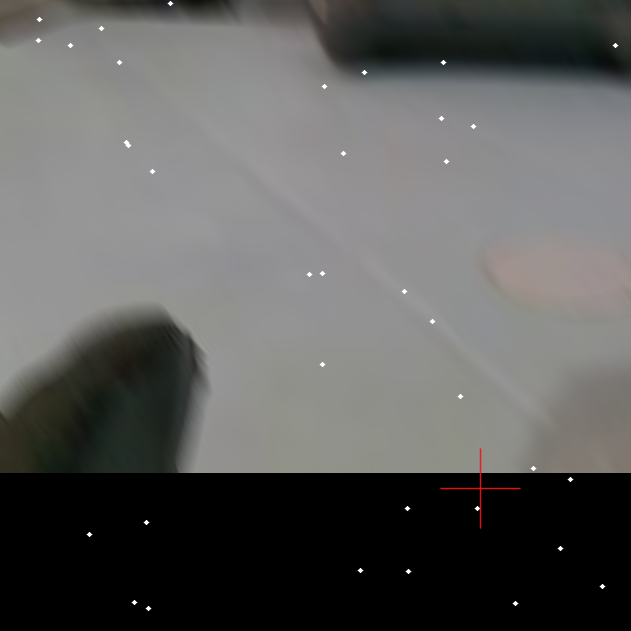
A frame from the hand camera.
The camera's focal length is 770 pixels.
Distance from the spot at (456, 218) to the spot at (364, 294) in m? 0.061 m.
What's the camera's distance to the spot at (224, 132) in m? 0.364 m.
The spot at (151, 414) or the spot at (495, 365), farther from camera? The spot at (495, 365).
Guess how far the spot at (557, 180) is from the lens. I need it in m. 0.303 m.
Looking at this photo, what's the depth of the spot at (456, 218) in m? 0.274 m.
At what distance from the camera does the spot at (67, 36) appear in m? 0.554 m.
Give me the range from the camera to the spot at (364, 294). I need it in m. 0.230 m.
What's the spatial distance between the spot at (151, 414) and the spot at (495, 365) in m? 0.129 m.
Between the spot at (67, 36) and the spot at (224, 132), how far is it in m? 0.243 m.
